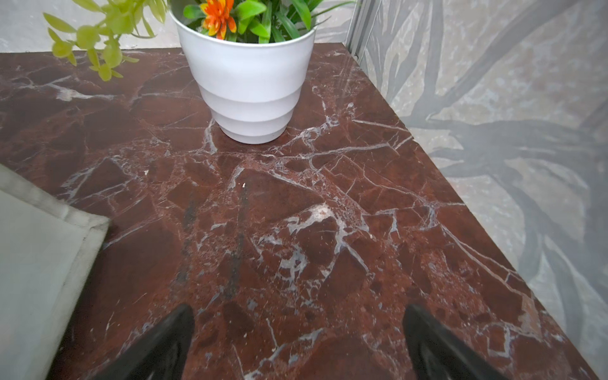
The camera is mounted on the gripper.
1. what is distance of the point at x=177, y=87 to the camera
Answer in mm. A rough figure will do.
approximately 301 millimetres
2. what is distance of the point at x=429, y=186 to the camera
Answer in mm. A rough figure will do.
approximately 263 millimetres
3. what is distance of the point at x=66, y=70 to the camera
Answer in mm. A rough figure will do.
approximately 293 millimetres
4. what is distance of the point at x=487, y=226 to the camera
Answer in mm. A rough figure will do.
approximately 290 millimetres
